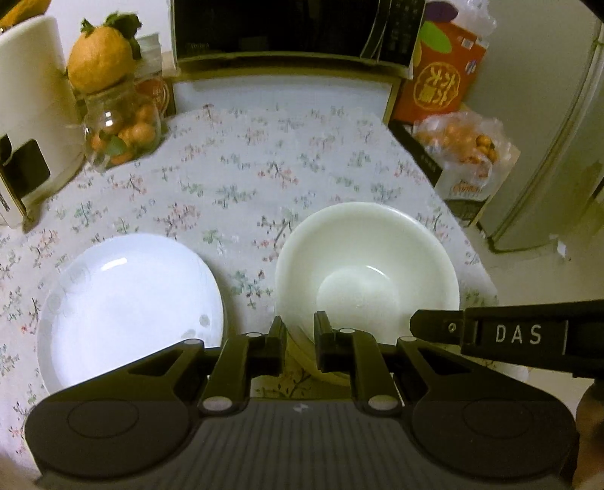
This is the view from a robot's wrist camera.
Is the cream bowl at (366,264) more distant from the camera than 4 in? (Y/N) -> Y.
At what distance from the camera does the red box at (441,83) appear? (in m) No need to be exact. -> 0.59 m.
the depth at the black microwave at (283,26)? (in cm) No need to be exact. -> 34 cm.
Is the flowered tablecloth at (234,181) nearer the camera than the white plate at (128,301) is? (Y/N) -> N.
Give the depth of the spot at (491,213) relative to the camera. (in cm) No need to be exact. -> 73 cm.
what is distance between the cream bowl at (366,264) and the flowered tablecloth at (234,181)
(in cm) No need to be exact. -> 21 cm.
